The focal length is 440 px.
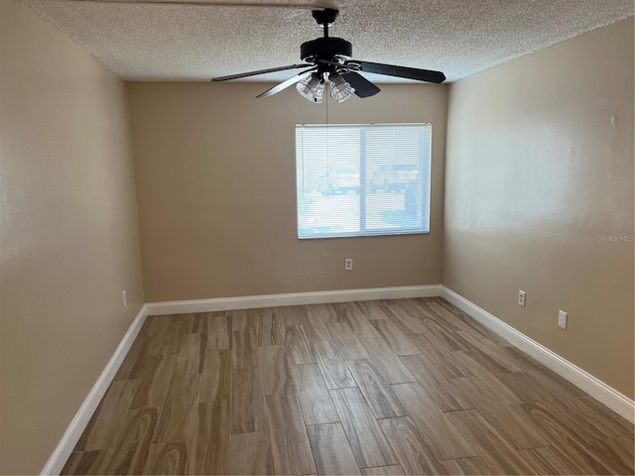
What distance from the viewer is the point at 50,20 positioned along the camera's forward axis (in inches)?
89.2

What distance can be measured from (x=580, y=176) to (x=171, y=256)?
351 cm

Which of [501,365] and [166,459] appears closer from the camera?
[166,459]

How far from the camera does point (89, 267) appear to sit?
2727 millimetres

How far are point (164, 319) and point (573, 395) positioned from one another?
135 inches

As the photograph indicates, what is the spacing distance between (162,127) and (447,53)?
2.58 metres

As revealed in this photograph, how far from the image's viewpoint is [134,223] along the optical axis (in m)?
4.05

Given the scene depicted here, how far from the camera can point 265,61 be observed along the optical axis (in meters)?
3.30

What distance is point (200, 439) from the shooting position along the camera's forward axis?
93.6 inches

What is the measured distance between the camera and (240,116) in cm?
419

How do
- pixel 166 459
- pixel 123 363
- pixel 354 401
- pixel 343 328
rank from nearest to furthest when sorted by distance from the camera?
pixel 166 459 → pixel 354 401 → pixel 123 363 → pixel 343 328

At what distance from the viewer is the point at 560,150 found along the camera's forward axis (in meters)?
2.93

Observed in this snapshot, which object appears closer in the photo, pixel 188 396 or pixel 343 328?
pixel 188 396

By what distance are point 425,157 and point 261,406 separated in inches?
119

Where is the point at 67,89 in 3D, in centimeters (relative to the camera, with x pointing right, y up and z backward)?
(-143, 85, -252)

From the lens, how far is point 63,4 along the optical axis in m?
2.06

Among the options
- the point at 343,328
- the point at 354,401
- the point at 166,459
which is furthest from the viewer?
the point at 343,328

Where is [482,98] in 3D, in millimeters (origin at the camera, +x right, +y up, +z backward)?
(1446, 1220, -3848)

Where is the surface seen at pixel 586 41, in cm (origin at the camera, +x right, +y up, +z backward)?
(164, 120, -267)

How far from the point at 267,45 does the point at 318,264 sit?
2.34 meters

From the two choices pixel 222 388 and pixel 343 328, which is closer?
pixel 222 388

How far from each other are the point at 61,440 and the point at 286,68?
2.14 metres

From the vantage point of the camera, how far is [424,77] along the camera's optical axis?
208cm
